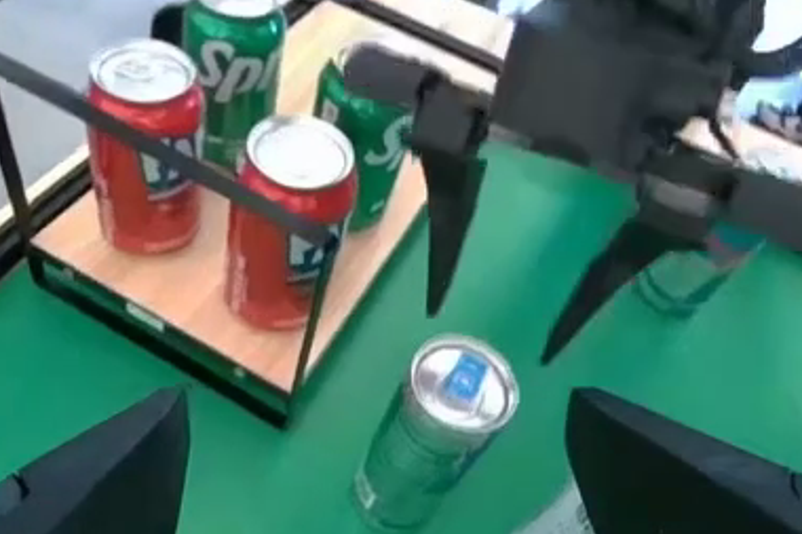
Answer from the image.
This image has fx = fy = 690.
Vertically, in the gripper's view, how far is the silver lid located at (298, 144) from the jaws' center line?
Up 1.0 centimeters
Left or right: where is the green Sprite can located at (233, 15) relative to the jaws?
Left
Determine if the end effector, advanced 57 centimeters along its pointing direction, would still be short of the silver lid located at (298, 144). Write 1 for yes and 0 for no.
0
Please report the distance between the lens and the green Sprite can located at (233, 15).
41.7 centimeters
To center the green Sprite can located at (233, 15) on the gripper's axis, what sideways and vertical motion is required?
Left 6.3 centimeters; up 7.7 centimeters
